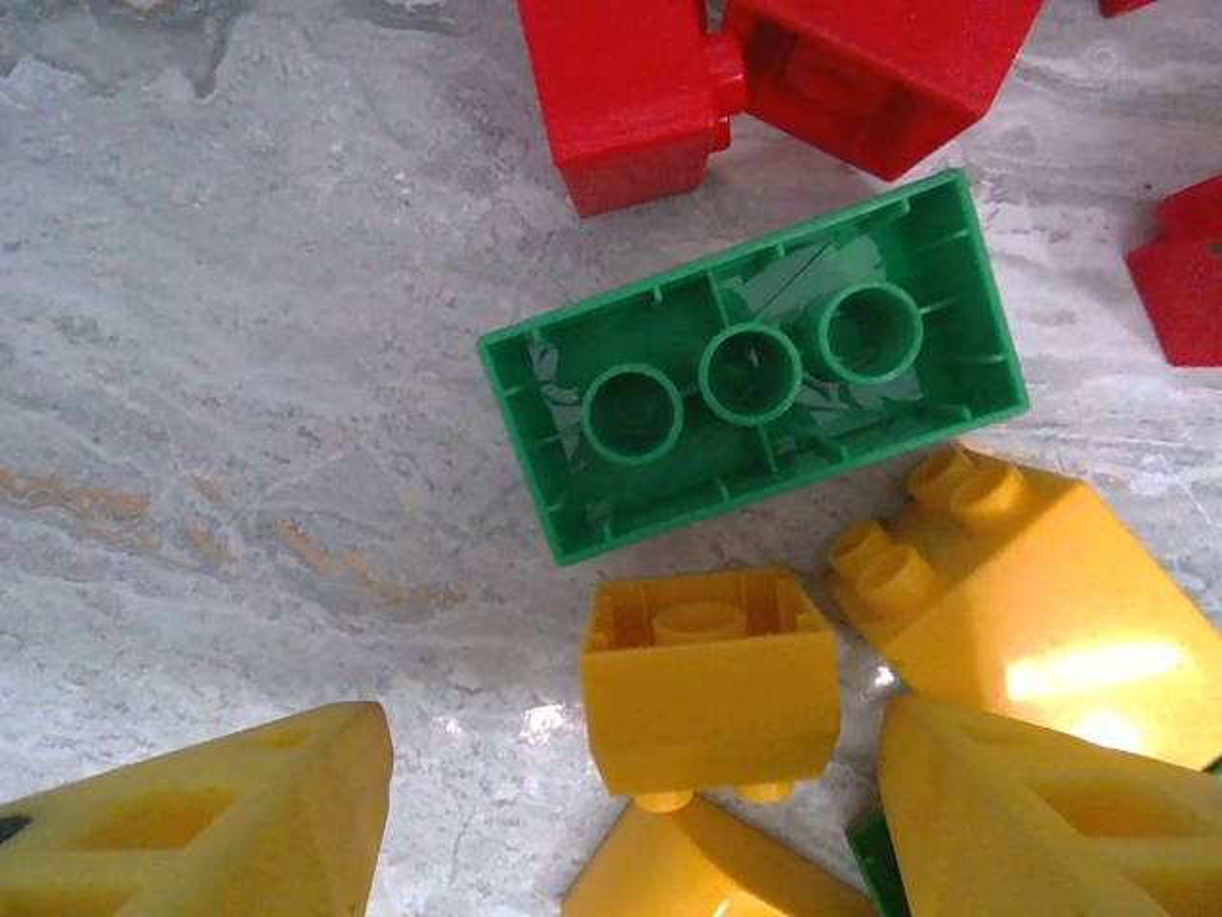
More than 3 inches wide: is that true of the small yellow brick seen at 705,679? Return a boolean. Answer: false
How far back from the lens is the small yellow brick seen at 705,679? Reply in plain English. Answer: The distance between the lens and the small yellow brick seen at 705,679 is 3.6 inches.
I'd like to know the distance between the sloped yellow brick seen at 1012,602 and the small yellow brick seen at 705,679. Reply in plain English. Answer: Going straight from the sloped yellow brick seen at 1012,602 to the small yellow brick seen at 705,679 covers 1.6 inches.
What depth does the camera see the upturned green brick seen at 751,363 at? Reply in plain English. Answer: Relative to the camera, the upturned green brick seen at 751,363 sits at a depth of 4.3 inches.
